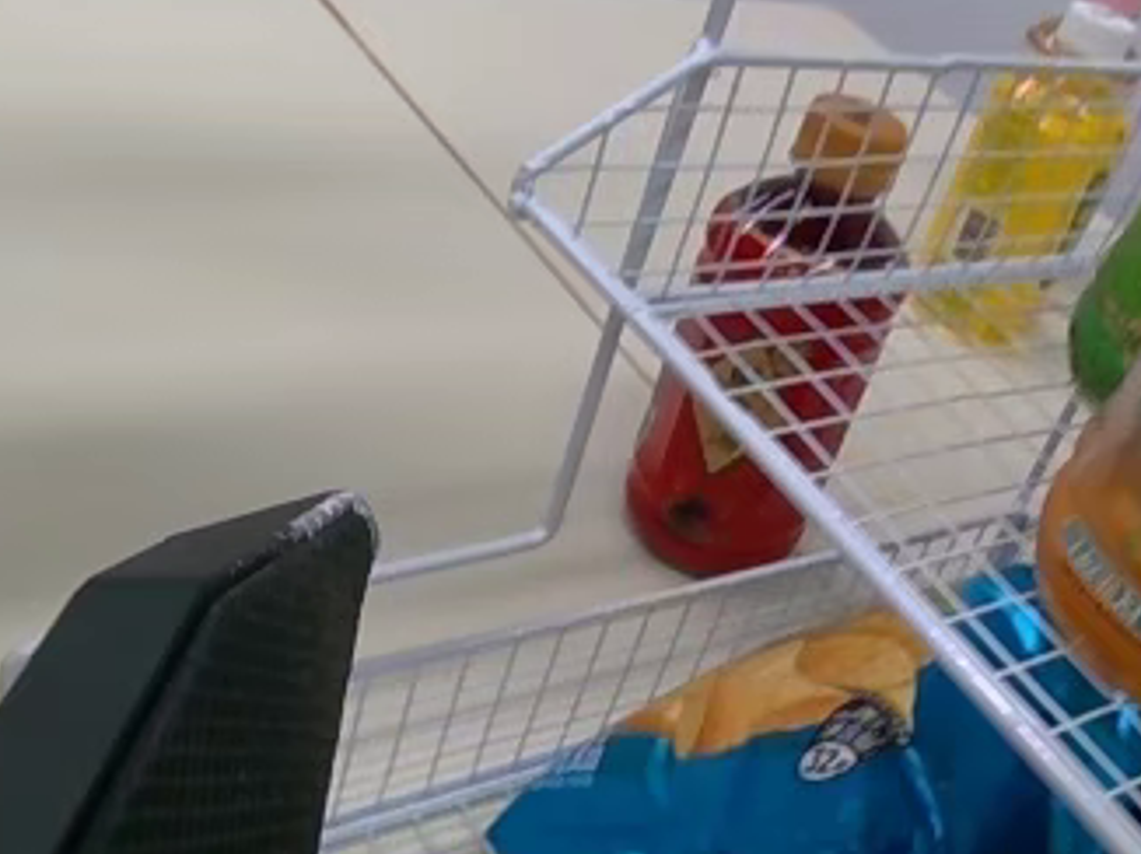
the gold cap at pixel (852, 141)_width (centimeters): 3
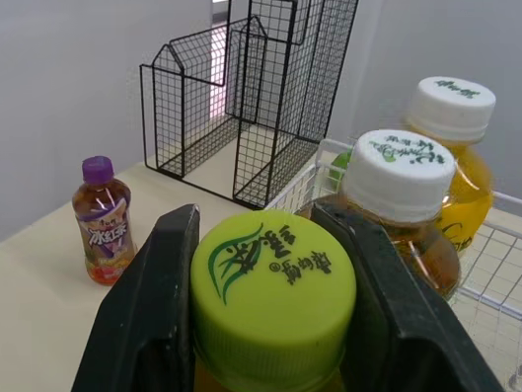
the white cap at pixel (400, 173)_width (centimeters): 3
